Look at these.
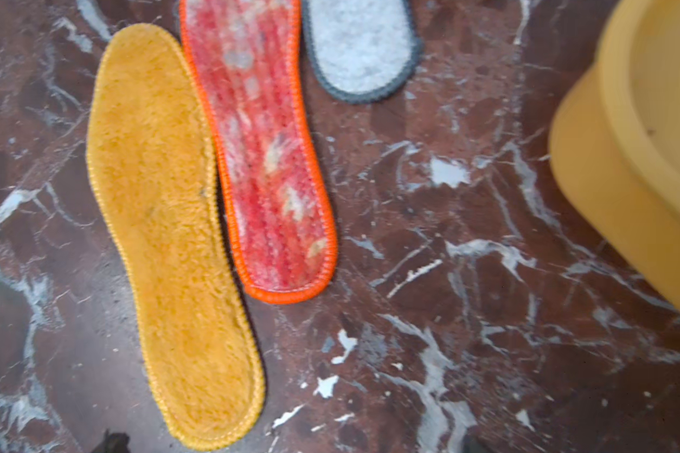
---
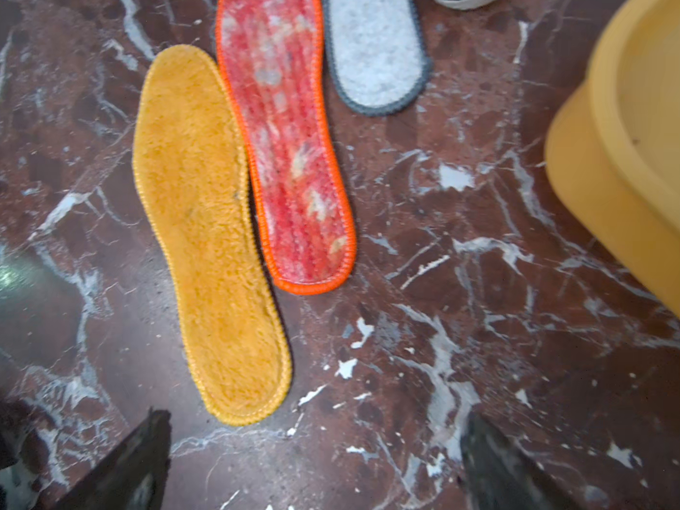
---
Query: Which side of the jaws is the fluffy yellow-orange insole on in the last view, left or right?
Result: left
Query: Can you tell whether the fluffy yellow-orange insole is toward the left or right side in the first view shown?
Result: left
